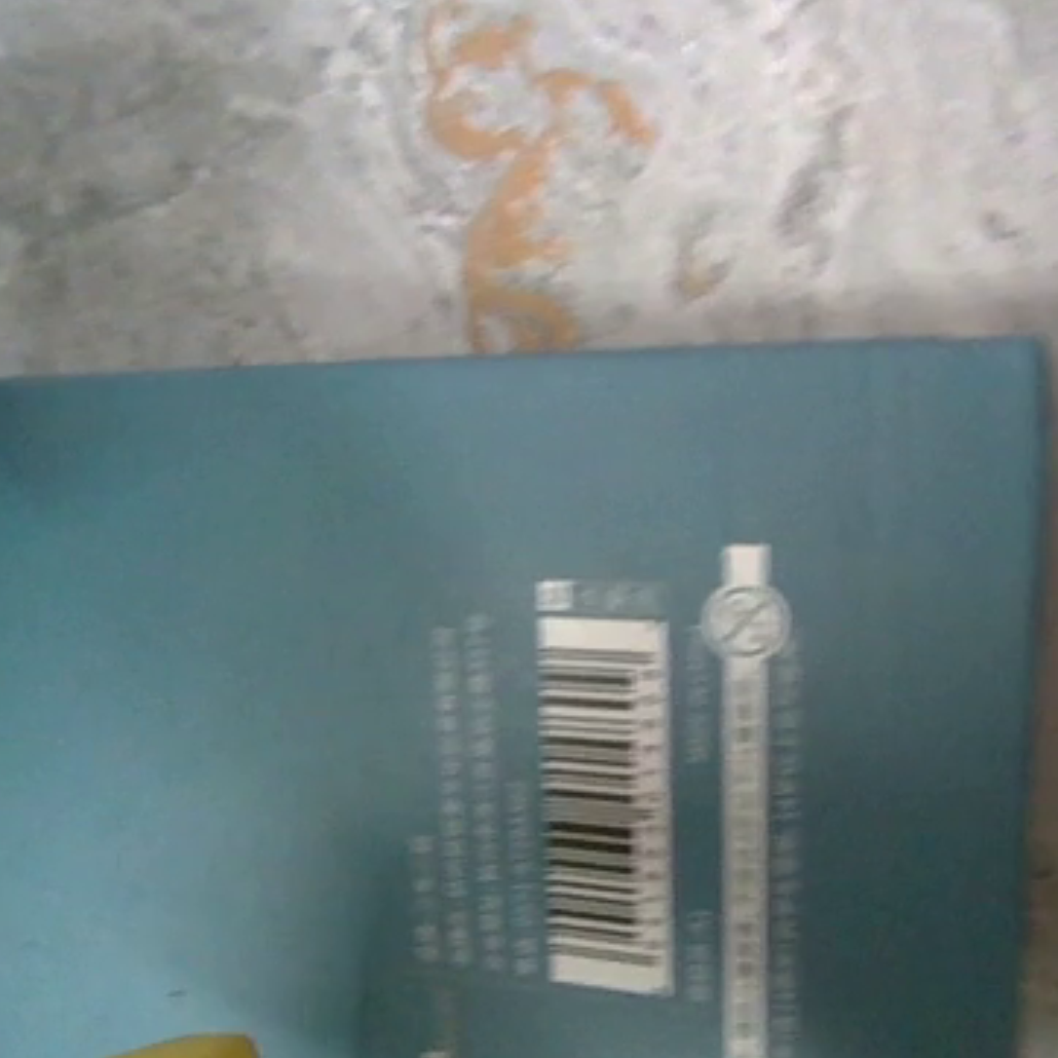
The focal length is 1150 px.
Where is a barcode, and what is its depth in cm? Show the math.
Pixel: (609, 793)
Opposite edges: (602, 616), (611, 990)
Apparent span = sqrt((611 - 602)^2 + (990 - 616)^2) = 374 px
Physical span ≈ 3.1 cm
Depth = focal length * physical span / apparent span = 1150 * 3.1 / 374 = 9.5 cm
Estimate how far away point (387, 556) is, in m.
0.09
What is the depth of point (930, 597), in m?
0.08
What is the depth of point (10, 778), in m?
0.11
